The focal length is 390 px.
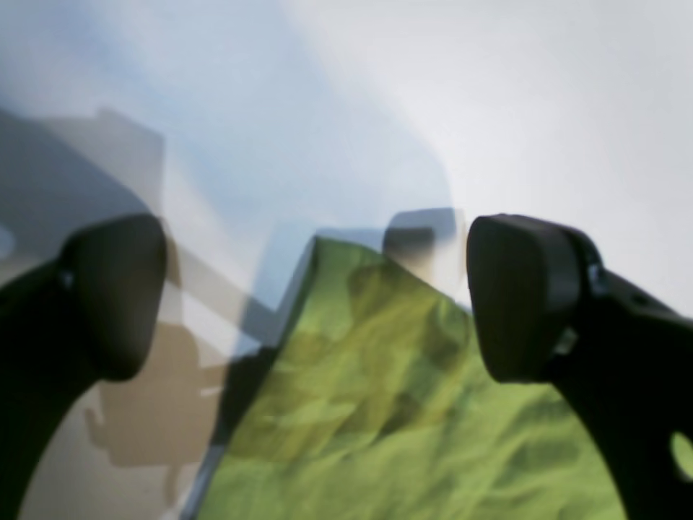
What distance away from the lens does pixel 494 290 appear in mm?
84

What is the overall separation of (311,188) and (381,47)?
4.3 cm

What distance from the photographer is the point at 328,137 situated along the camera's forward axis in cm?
11.5

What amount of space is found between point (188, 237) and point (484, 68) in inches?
3.94

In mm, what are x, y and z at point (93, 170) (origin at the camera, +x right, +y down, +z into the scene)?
(-75, -27, 112)

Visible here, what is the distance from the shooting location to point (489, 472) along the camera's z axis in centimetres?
15.1

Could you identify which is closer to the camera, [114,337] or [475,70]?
[114,337]

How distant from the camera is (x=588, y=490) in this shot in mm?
158

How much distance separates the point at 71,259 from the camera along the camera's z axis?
0.206 feet

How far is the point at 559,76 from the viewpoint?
115 millimetres

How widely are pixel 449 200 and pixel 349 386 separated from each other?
69 mm

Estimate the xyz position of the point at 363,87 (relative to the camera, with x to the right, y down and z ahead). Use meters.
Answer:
(0.005, -0.049, 0.112)

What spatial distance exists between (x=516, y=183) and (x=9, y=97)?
15.1 cm

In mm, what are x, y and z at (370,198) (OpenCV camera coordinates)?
(7, -19, 121)

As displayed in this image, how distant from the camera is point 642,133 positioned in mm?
121

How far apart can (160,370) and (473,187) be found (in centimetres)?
12.0

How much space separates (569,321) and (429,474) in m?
0.106

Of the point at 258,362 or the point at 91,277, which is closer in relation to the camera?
the point at 91,277

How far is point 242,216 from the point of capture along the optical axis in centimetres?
12.0

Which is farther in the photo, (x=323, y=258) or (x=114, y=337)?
(x=323, y=258)

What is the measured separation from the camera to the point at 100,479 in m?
0.142
